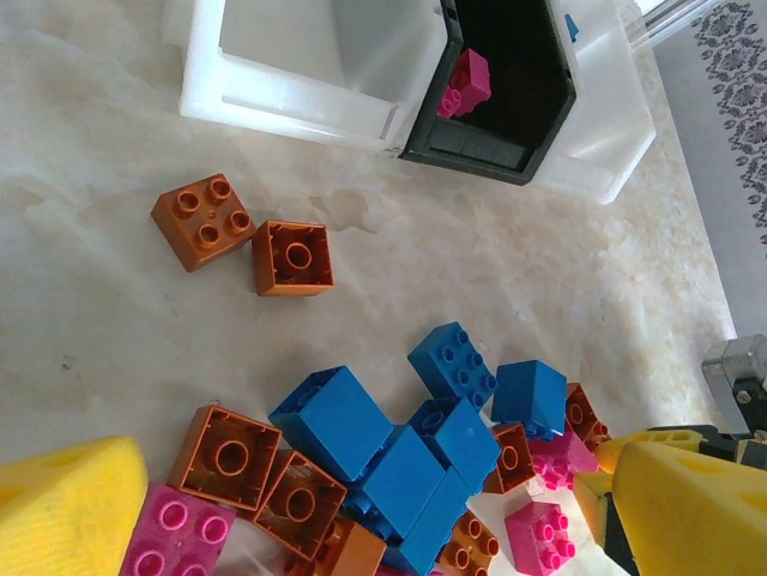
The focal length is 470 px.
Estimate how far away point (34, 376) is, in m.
0.17
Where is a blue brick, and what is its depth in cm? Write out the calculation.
Pixel: (331, 420)
Edges: (306, 454), (367, 393)
Size in pixels = √((367 - 306)² + (454 - 393)²) = 86 px
Physical size ≈ 3.6 cm
Distance from the camera = focal length × physical size / size in pixels = 470 × 3.6 / 86 = 19.7 cm
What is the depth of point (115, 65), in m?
0.21
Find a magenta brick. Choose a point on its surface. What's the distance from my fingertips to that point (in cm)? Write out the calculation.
Where the fingertips would meet: pixel (379, 464), depth ≈ 9.4 cm
Magenta brick: pixel (536, 528), depth ≈ 27.2 cm
Ahead = object depth - fingertip depth = 27.2 - 9.4 = 17.8 cm
Right of the fingertips ≈ 9.3 cm
Down from the fingertips ≈ 10.3 cm
Straight-line distance = √(ahead² + right² + down²) = √(17.8² + 9.3² + 10.3²) = 22.6 cm
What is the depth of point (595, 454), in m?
0.31
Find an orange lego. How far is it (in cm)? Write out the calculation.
Pixel: (200, 216)
Edges: (168, 240), (237, 198)
Size in pixels = √((237 - 168)² + (240 - 198)²) = 81 px
Physical size ≈ 3.5 cm
Distance from the camera = focal length × physical size / size in pixels = 470 × 3.5 / 81 = 20.3 cm
